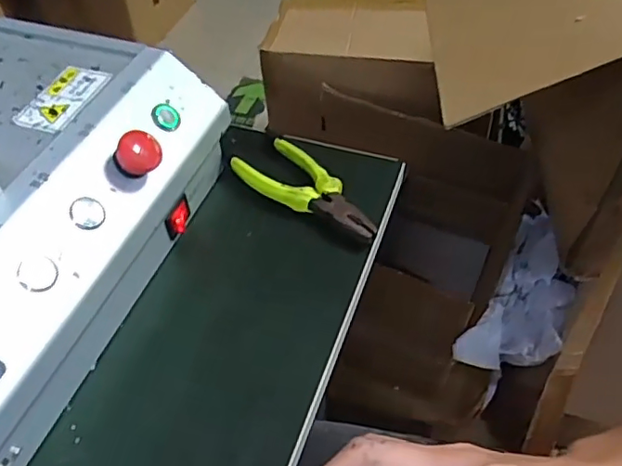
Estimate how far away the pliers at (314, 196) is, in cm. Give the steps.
Edge pixels: (232, 156), (375, 235)
Actual size parallel to the image plane ≈ 13.7 cm
Size in the image = √((375 − 232)² + (235 − 156)²) = 163 px
Focal length ≈ 570 px
Depth = focal length × actual size / size in the image = 570 × 13.7 / 163 = 47.9 cm
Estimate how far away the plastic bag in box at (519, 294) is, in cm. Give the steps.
Edge pixels: (548, 215), (465, 364)
Actual size parallel to the image plane ≈ 20.6 cm
Size in the image = √((548 − 465)² + (364 − 215)²) = 171 px
Depth = focal length × actual size / size in the image = 570 × 20.6 / 171 = 68.7 cm
